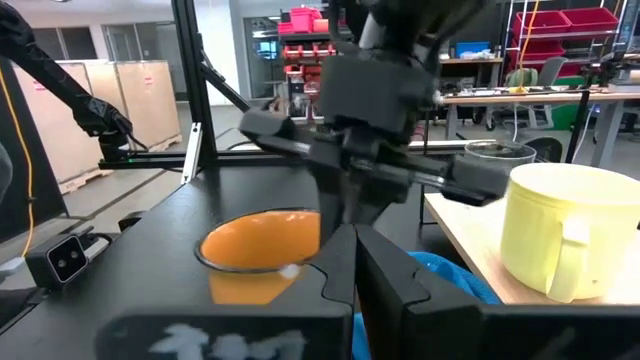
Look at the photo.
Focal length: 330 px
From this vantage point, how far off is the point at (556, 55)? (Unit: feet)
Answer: 11.5 ft
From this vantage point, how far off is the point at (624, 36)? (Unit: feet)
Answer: 10.8 ft
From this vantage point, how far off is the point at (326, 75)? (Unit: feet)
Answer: 0.6 ft
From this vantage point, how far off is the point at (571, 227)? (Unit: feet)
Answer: 0.7 ft
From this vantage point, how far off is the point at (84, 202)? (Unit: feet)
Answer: 9.0 ft
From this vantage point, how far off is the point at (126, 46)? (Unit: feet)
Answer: 13.7 ft
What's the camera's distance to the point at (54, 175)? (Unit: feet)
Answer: 8.0 ft
